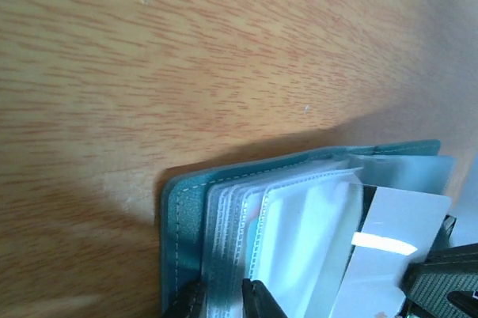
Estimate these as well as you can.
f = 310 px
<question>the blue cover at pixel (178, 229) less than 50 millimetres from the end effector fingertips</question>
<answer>yes</answer>
